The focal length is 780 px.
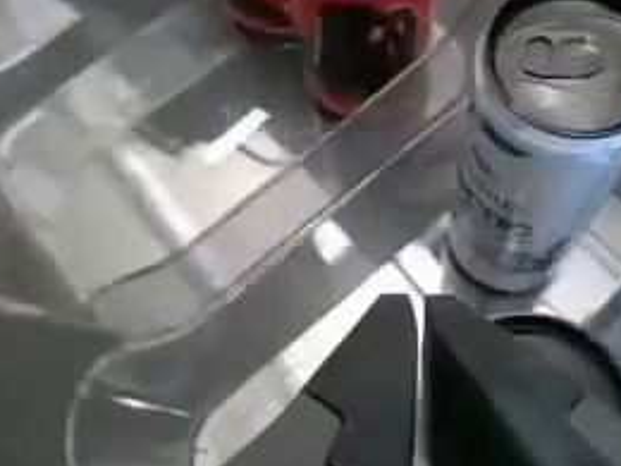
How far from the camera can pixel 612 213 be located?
36.3 centimetres

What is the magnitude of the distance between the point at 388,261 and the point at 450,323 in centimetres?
27.6

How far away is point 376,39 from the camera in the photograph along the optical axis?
0.30 meters

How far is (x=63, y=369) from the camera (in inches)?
14.50

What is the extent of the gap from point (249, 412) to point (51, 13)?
0.26 m

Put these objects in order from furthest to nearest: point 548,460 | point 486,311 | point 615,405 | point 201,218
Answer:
point 201,218 → point 486,311 → point 615,405 → point 548,460

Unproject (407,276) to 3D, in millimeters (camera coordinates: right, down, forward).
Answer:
(46, 20, 365)

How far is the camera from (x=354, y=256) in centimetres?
37.1

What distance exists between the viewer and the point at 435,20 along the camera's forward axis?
0.41 m

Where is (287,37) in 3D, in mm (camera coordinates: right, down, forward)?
(-12, -104, 406)

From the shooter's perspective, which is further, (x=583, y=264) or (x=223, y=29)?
(x=223, y=29)

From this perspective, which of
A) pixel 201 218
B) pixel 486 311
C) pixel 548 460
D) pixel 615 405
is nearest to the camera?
pixel 548 460

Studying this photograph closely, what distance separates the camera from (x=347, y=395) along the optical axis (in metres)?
0.07

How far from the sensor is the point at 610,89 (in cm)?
21.0

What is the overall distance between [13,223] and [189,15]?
0.15 meters

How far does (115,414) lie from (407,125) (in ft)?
0.65

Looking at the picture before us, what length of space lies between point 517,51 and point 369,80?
0.418 feet

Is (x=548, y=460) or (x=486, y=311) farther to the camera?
(x=486, y=311)

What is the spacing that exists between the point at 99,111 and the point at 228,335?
0.14 metres

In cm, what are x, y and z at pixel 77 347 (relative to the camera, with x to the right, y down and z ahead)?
(-10.9, 5.3, 37.1)

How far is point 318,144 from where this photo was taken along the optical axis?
0.39 metres

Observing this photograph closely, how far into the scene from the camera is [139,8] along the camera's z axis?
1.430ft

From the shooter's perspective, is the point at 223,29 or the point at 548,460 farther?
the point at 223,29
